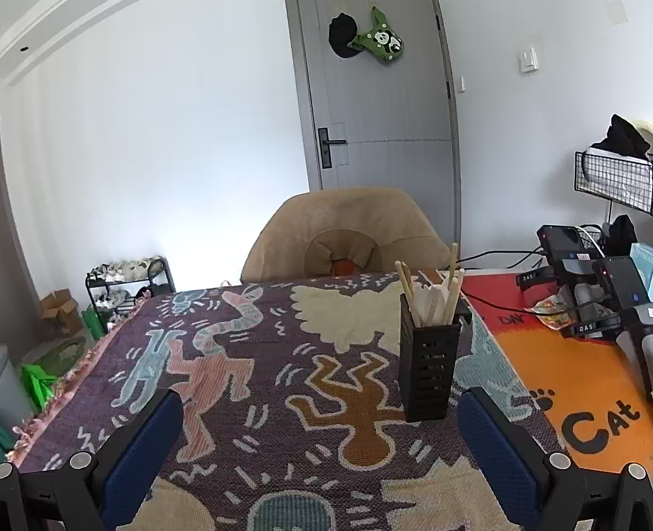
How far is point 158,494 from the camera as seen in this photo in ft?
0.774

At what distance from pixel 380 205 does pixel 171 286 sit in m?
1.705

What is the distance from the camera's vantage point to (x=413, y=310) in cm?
27.0

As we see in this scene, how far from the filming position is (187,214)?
190.8 centimetres

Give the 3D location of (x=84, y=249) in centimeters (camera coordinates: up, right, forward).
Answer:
(17.3, -185.2, 199.8)

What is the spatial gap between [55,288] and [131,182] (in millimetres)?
1356

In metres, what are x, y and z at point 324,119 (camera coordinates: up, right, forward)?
(0.818, -0.007, 1.688)

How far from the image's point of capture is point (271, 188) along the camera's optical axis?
6.062 feet

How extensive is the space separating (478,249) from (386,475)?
62.00 inches

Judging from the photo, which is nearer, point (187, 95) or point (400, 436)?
point (400, 436)

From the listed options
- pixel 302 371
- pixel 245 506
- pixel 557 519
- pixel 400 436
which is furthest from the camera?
pixel 302 371

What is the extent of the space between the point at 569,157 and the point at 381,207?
0.630 m

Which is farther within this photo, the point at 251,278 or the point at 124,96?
the point at 124,96

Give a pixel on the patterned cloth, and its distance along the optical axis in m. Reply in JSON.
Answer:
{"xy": [230, 410], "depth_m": 0.359}

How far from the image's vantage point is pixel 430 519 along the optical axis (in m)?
0.202

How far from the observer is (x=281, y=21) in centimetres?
147.4

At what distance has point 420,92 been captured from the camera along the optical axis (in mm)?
1612

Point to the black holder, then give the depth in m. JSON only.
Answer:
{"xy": [432, 360], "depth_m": 0.286}

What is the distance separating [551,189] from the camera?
880mm
